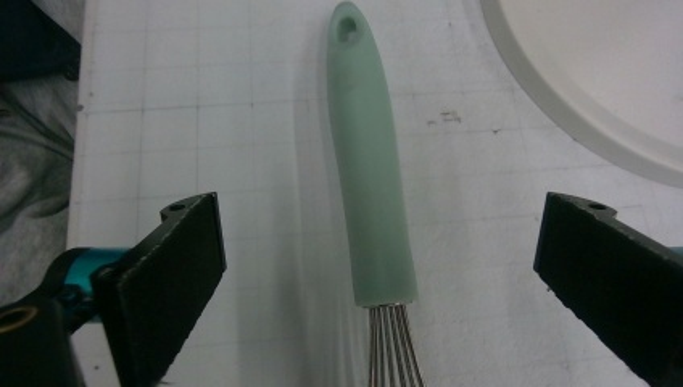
The range from the camera to pixel [105, 131] is 14.7cm.
Measured in 3D, the distance from pixel [105, 131] to the handle near [366, 162] is 11.2cm.
By my estimate, the handle near [366, 162] is 12.5cm from the camera.
Pixel [424, 215] is at a depth of 14.5cm.
